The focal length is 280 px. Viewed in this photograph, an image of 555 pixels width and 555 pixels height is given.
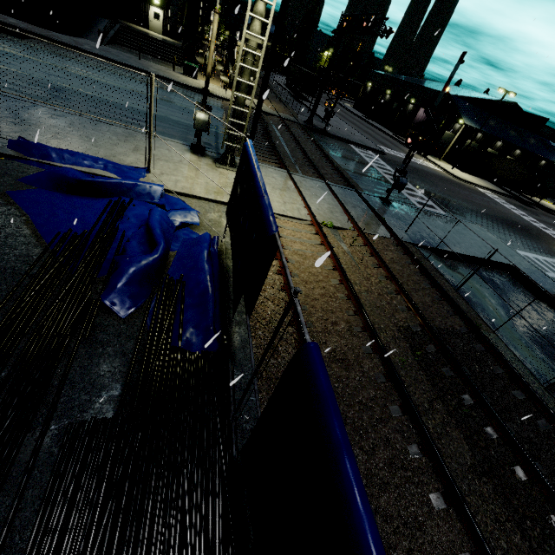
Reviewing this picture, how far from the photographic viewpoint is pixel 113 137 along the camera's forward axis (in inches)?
453

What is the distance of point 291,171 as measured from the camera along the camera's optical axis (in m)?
16.3

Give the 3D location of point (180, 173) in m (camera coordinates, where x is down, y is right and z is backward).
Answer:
(-4.16, -3.85, -11.04)

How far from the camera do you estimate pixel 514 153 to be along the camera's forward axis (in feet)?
164

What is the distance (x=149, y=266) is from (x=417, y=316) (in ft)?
25.4

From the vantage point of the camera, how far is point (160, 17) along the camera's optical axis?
3456cm

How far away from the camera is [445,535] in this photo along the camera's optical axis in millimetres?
4379

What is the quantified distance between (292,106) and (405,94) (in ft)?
92.2

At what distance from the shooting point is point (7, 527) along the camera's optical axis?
123 inches

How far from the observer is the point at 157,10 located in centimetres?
3412

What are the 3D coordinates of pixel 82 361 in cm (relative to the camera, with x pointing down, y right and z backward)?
(143, -334, -475)

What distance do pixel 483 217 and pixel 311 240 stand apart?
21.7 m

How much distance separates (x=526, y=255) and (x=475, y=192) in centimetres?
1723

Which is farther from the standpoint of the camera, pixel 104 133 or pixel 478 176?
pixel 478 176

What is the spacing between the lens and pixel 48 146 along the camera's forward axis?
880 cm

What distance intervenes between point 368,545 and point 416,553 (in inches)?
159

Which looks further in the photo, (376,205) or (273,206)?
(376,205)

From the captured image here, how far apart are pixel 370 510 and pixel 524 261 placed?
2134cm

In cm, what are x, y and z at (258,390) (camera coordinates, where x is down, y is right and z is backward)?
(217, -36, -532)

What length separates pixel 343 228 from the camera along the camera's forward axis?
12.2 metres

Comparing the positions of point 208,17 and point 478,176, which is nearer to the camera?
point 478,176

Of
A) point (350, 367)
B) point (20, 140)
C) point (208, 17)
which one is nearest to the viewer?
point (350, 367)

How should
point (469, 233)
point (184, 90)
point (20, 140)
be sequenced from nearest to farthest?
point (20, 140) < point (469, 233) < point (184, 90)
